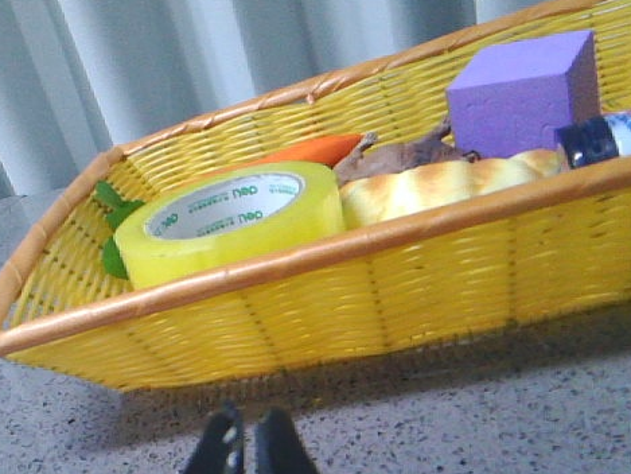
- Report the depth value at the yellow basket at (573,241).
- 213 millimeters
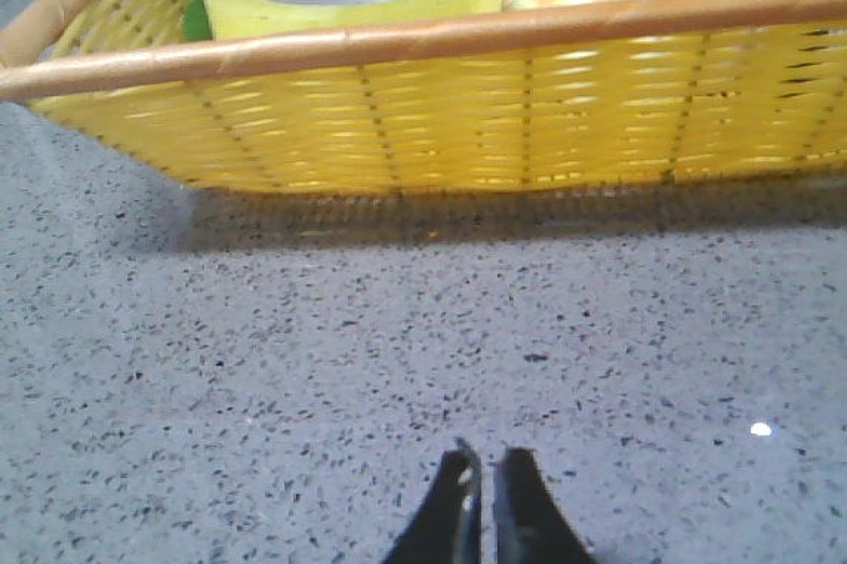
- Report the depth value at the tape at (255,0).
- 255 millimeters
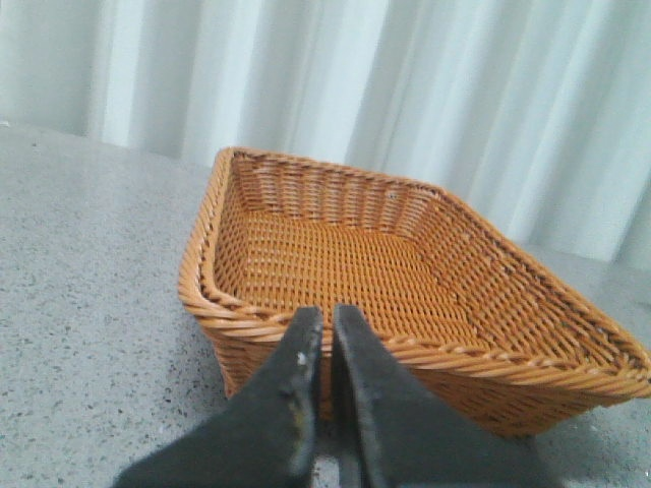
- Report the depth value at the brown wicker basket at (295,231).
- 460 millimeters
